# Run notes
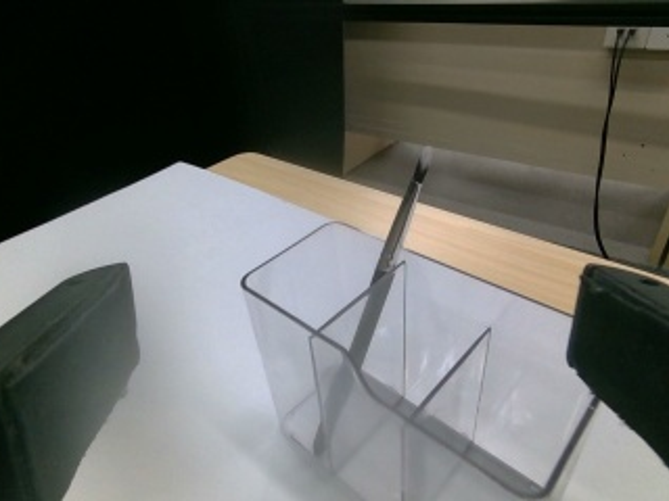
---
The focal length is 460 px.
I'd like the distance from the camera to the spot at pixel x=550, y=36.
46.7 inches
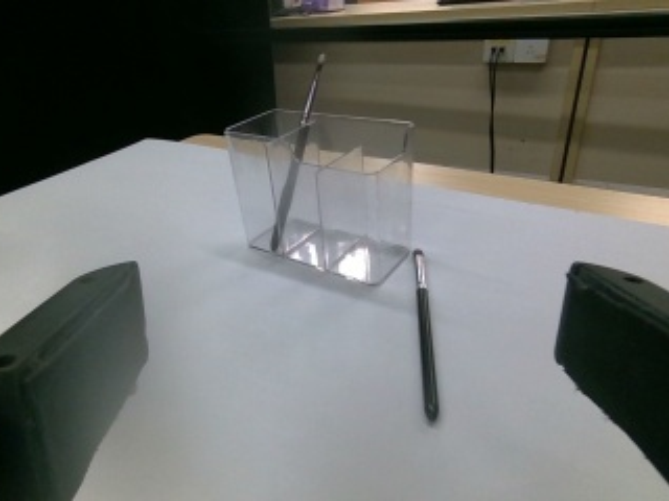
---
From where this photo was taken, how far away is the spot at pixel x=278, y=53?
67.3 inches
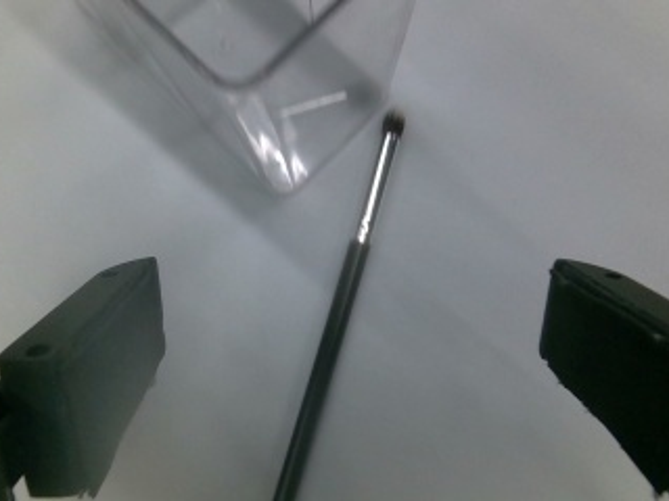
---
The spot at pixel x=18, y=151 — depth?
6.7 inches
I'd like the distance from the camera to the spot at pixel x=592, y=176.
6.6 inches
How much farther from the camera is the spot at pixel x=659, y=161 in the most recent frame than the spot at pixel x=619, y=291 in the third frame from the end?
3.5 inches
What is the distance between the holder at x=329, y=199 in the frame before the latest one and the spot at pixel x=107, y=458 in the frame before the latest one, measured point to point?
7.6 inches
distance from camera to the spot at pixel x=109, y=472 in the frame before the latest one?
8.3 inches
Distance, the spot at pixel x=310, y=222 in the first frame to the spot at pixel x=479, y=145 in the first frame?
47.1 inches
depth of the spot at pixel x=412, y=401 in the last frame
6.2 inches
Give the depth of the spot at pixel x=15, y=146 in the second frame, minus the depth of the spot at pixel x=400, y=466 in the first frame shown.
27.1 inches
